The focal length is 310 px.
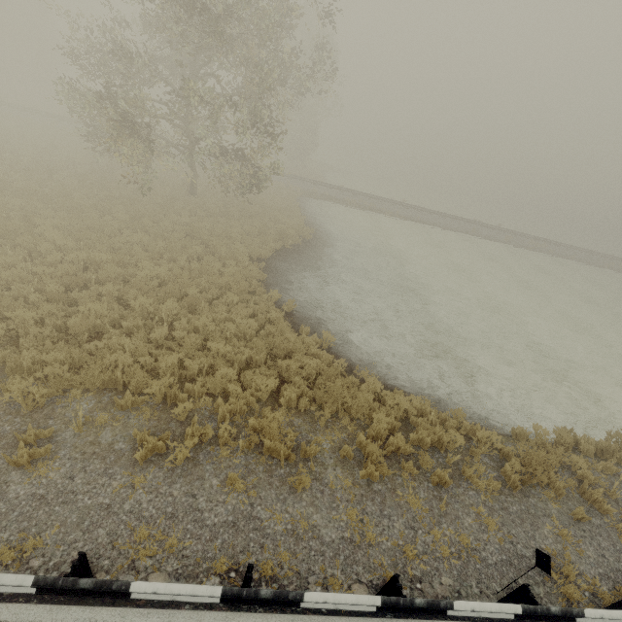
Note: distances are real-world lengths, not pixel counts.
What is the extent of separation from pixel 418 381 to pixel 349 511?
529 cm

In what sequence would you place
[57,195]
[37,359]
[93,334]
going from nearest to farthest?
1. [37,359]
2. [93,334]
3. [57,195]

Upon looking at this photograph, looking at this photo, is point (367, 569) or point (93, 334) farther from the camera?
point (93, 334)

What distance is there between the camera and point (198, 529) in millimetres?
4961

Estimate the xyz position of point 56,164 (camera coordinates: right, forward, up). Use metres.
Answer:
(-14.65, 17.92, 8.43)

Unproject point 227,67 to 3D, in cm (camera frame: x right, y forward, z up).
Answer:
(-384, 1436, 1124)

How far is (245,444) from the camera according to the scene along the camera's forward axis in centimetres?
619

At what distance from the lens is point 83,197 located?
50.0ft

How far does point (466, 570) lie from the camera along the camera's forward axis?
5.35 m

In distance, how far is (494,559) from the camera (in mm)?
5613

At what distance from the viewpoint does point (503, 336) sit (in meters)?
14.7

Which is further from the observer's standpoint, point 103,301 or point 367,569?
point 103,301

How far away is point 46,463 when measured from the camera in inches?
206

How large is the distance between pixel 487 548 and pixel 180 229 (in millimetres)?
15487

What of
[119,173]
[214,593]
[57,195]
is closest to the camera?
[214,593]

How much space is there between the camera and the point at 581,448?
862cm

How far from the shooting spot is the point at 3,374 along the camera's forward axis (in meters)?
6.54

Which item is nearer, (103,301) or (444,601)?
(444,601)

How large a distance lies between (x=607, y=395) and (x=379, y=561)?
43.2 ft

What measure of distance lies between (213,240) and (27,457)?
1092 centimetres

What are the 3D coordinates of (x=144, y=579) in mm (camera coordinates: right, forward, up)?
(-2303, 4297, -3713)

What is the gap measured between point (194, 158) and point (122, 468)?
637 inches
